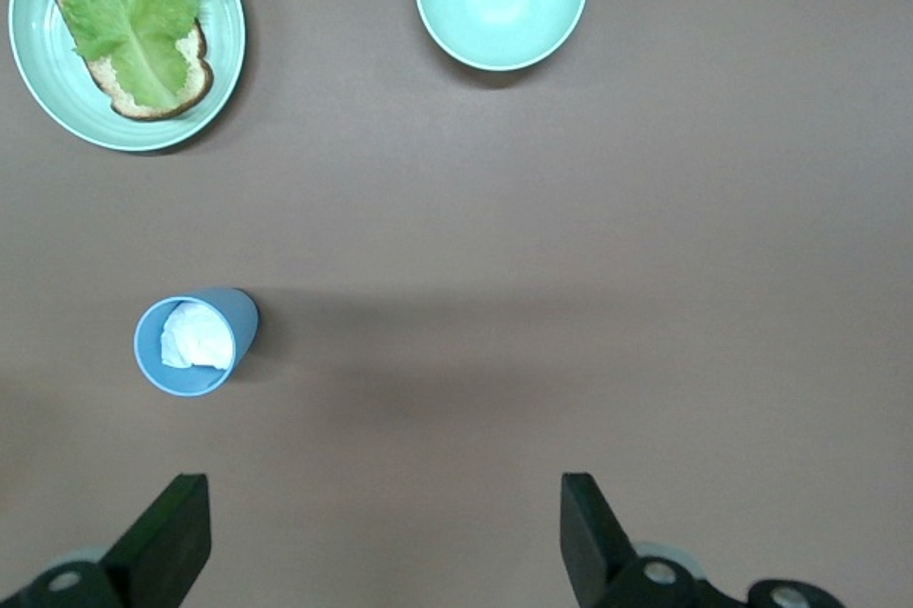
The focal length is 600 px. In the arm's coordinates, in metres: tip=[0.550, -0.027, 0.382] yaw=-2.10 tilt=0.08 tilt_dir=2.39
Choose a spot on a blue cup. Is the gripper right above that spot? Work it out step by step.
Blue cup: at (233, 307)
Spot straight below the gripper: (421, 256)
Offset right in the picture: about -0.157 m
Offset up in the picture: about -0.029 m
Picture right, in the arm's axes = (cos(yaw), sin(yaw)) = (cos(-2.10), sin(-2.10)) = (-0.505, -0.863)
Picture up, in the arm's axes = (-sin(yaw), cos(yaw)) = (0.863, -0.505)
Move = offset right * picture right + offset up * picture up = -0.157 * (-0.505, -0.863) + (-0.029) * (0.863, -0.505) = (0.054, 0.150) m
Goal = tip + move = (0.550, -0.027) + (0.054, 0.150) = (0.604, 0.123) m
Length of the move = sqrt(0.054^2 + 0.150^2) = 0.159 m
Lined up (within 0.02 m)? 0.159 >= 0.02, so no
